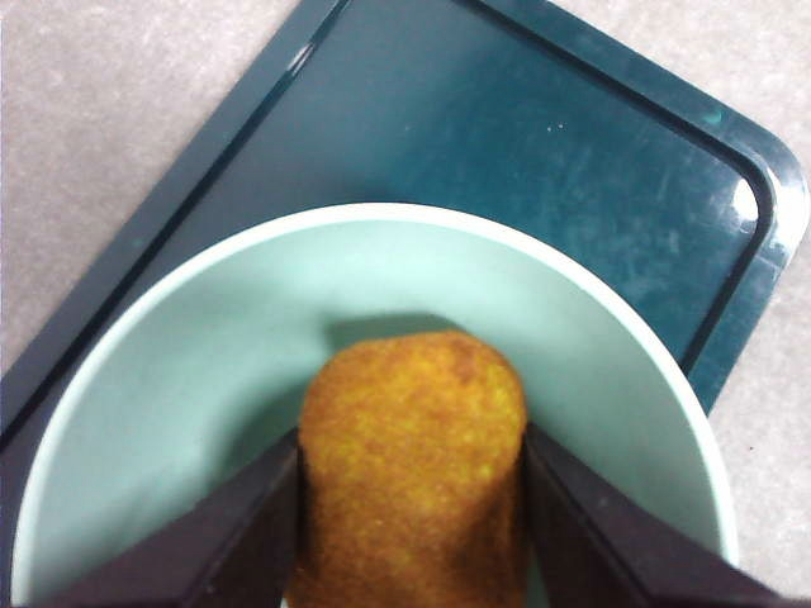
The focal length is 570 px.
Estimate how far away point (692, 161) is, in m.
0.175
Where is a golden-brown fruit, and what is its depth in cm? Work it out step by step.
Location: (415, 418)
Edges: (306, 469), (517, 469)
Span in the image = 517 − 306 = 211 px
Physical span ≈ 4.0 cm
Depth = focal length × physical span ÷ span in the image = 570 × 4.0 ÷ 211 = 10.8 cm
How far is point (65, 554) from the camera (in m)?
0.101
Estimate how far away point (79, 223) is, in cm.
17.0
